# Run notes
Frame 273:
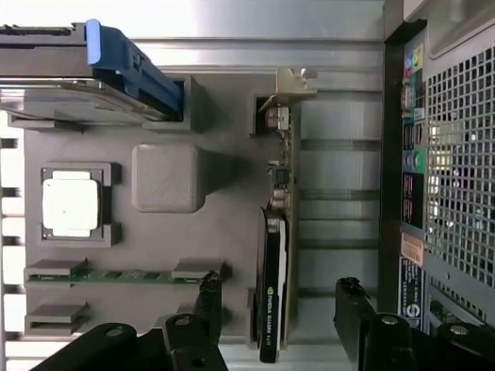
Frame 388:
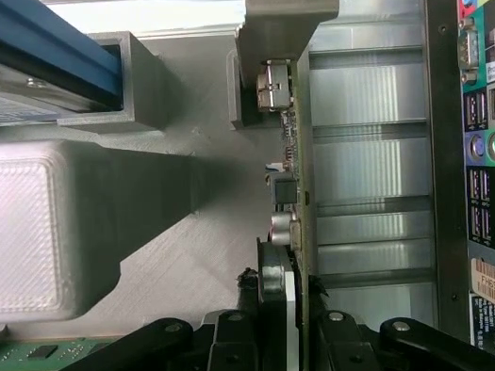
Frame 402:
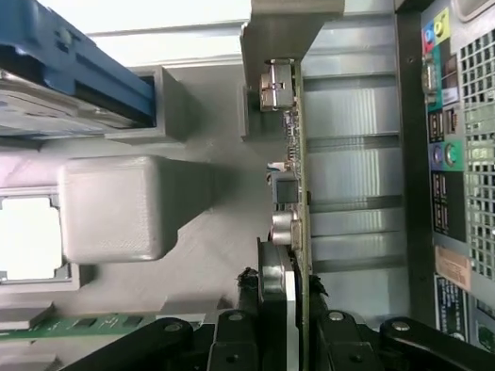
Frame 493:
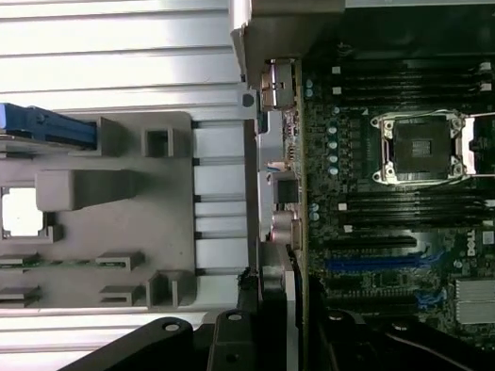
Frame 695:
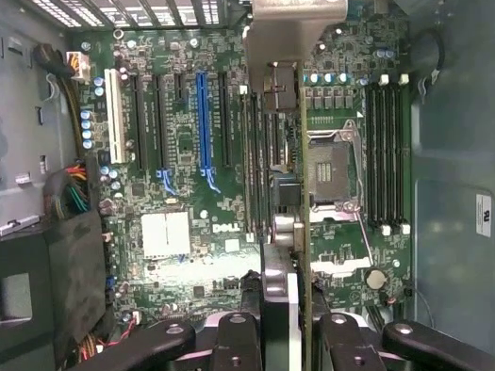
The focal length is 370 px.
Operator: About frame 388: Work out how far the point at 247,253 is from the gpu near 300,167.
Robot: 0.089 m
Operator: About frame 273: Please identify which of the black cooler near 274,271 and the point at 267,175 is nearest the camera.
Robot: The black cooler near 274,271
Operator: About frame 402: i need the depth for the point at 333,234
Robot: 0.244 m
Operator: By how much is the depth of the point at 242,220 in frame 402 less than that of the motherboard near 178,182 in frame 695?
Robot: 0.121 m
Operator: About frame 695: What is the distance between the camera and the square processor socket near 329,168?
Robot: 0.366 m
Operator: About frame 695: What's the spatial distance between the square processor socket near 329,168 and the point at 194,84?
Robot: 0.155 m
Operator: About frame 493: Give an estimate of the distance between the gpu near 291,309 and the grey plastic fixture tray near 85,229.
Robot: 0.343 m
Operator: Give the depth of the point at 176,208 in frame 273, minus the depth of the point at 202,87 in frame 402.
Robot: -0.084 m
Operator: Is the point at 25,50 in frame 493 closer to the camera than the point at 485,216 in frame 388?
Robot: No
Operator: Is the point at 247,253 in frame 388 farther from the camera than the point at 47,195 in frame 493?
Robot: No
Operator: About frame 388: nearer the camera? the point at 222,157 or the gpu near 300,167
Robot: The gpu near 300,167
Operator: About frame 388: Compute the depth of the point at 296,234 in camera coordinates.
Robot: 0.134 m
